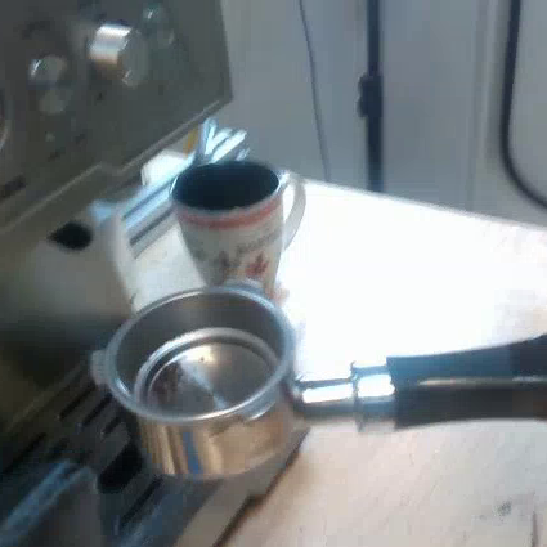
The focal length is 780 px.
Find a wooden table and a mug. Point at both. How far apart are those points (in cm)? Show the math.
Wooden table: at (435, 515), depth: about 44.6 cm
Mug: at (232, 223), depth: about 54.1 cm
Offset across the image: about 22.0 cm
Depth offset = 54.1 - 44.6 = 9.5 cm
Distance = sqrt(offset across the image^2 + depth offset^2) = sqrt(22.0^2 + 9.5^2) = 24.0 cm
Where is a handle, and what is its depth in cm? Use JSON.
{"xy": [493, 380], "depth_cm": 29.2}
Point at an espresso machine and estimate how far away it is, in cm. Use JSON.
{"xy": [10, 103], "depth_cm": 25.5}
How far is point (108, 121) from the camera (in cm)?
29.7
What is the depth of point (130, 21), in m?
0.295
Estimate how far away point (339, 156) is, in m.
1.458
